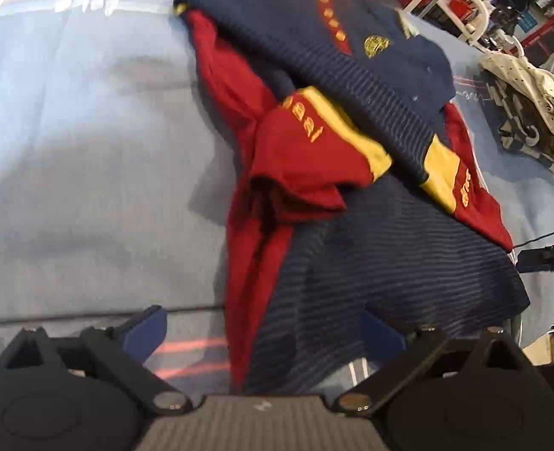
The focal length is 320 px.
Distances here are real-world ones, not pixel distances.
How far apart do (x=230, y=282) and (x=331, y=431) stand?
0.15m

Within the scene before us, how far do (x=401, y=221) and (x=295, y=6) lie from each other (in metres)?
0.27

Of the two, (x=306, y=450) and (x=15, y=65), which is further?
(x=15, y=65)

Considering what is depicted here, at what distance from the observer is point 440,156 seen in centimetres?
31.6

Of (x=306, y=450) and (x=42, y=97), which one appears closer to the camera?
(x=306, y=450)

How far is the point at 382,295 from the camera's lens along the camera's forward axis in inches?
8.68

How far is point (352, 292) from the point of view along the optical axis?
21.1 cm

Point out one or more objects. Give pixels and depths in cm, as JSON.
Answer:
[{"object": "blue bedsheet", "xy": [46, 150], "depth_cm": 17.2}, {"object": "small navy striped shirt", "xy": [386, 257], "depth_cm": 23.4}]

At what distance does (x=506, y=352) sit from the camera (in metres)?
0.07

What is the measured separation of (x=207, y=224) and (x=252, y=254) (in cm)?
3.6

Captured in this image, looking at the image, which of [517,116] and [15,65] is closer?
[15,65]

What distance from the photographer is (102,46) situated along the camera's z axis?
0.21 metres

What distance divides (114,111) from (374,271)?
0.23 metres

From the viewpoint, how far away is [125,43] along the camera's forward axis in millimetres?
225

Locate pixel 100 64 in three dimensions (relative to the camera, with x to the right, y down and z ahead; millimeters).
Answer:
(-144, -135, 208)

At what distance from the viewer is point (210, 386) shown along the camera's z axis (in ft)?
0.58

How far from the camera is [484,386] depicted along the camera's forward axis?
0.06m

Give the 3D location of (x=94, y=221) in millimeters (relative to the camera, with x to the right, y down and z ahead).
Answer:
(-114, -3, 176)
